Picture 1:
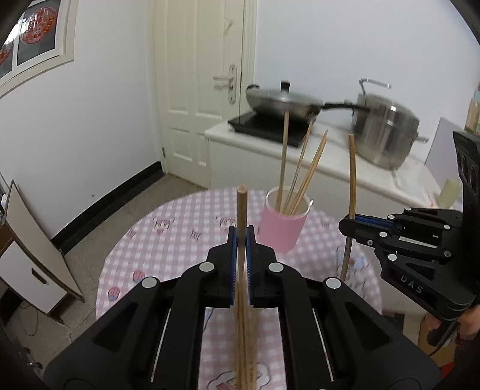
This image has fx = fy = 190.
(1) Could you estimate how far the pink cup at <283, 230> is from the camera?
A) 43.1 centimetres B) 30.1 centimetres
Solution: B
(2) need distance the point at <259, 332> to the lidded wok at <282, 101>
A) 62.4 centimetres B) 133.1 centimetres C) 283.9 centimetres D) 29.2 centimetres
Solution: A
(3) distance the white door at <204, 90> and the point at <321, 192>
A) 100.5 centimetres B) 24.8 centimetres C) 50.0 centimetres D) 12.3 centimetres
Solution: A
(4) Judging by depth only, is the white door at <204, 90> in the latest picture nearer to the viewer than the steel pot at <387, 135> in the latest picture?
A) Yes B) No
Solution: B
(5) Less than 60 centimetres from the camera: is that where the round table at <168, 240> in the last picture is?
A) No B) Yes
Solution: B
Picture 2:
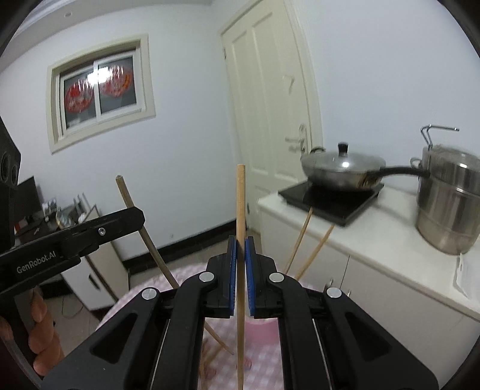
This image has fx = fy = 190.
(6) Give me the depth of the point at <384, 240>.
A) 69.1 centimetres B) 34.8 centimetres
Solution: B
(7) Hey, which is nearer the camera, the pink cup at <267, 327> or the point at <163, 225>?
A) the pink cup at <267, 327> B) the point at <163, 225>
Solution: A
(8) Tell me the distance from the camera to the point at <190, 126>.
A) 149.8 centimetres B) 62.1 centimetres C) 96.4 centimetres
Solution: A
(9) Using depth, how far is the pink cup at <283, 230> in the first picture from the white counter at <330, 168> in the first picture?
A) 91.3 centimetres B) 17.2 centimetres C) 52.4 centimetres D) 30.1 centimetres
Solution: D
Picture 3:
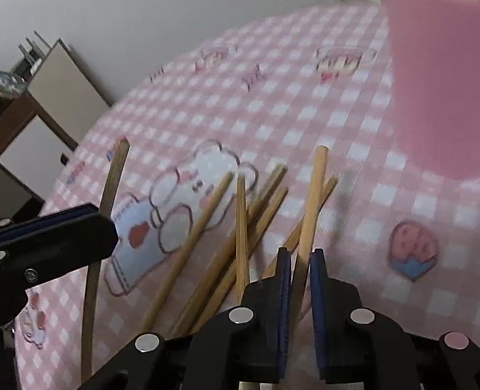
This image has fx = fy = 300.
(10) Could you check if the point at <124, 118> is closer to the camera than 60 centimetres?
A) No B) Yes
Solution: B
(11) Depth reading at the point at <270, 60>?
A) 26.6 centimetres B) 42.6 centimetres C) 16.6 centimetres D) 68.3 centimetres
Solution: A
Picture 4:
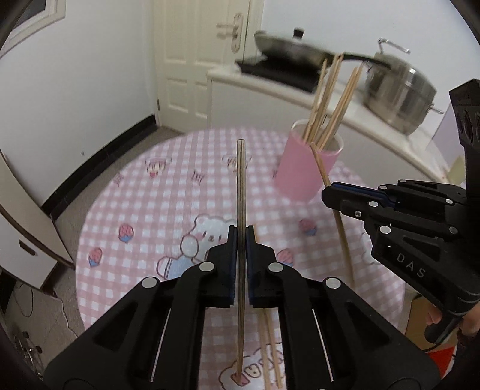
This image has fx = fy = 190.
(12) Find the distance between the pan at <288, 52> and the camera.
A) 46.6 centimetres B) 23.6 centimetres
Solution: A
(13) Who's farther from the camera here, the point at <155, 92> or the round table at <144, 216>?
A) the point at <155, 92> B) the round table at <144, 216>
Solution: A
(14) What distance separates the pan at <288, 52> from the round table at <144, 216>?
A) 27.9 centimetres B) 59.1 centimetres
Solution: B
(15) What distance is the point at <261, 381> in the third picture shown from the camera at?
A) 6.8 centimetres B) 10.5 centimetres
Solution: A
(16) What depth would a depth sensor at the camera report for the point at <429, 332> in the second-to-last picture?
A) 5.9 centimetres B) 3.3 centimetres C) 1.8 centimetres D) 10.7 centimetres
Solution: D
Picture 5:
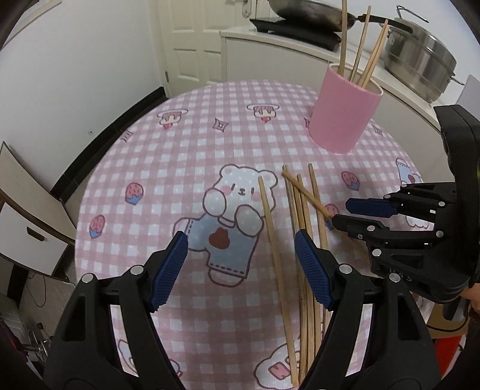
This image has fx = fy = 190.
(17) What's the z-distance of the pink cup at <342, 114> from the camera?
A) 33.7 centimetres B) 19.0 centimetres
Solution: B
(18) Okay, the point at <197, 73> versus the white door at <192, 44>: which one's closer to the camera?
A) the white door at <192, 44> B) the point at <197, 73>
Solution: A
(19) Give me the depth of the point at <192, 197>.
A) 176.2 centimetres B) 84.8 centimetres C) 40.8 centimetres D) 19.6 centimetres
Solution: D
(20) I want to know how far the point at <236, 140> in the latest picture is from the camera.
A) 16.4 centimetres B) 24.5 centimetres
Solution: B
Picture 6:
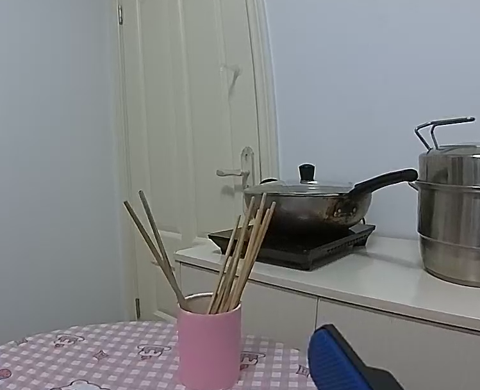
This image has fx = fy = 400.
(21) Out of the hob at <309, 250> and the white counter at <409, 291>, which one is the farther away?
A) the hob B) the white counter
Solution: A
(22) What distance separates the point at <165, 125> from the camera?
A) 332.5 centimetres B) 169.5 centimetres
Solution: B
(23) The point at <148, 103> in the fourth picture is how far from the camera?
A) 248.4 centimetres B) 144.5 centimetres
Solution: B
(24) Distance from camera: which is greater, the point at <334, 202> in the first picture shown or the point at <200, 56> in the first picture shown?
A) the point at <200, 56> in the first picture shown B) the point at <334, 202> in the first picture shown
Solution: A
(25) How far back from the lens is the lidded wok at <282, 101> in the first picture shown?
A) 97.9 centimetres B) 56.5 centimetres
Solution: B
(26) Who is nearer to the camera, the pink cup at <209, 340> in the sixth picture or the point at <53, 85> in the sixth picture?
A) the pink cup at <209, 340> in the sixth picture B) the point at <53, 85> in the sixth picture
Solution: A
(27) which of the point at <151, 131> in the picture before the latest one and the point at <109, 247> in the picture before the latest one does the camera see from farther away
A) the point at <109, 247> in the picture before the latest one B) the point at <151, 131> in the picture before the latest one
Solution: B
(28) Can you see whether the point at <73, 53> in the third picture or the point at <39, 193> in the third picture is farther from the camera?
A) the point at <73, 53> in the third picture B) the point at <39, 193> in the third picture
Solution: A
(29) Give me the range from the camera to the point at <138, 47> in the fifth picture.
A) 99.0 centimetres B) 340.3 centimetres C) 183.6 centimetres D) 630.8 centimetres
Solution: A
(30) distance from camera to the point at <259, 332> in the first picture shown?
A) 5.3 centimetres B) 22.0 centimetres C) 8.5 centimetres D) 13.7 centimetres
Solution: B
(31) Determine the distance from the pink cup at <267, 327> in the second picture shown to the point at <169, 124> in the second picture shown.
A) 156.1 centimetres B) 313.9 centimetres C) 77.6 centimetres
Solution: A
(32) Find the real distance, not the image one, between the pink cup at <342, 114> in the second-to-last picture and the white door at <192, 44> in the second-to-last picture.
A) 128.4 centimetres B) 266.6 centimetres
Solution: A
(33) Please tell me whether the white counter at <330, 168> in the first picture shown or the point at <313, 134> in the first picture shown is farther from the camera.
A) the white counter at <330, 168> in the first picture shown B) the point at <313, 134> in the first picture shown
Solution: B
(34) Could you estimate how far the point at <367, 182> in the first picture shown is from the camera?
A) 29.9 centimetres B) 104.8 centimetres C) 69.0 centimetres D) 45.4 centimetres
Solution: D
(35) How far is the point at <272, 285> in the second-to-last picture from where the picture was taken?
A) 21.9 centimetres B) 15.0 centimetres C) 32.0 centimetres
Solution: B
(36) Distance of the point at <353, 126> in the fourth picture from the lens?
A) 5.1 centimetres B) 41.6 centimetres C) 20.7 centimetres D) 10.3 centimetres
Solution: B
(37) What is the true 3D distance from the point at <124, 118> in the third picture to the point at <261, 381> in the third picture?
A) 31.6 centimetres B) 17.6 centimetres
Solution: A
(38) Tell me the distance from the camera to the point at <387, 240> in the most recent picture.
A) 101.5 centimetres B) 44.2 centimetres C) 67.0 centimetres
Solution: A
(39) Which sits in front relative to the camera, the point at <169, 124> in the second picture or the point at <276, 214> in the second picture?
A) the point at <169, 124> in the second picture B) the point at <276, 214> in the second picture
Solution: B
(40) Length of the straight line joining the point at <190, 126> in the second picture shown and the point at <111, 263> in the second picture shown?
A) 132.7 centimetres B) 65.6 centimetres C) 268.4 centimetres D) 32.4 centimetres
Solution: A
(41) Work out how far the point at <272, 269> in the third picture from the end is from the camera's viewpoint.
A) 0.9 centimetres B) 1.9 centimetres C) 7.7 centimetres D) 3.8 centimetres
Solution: C
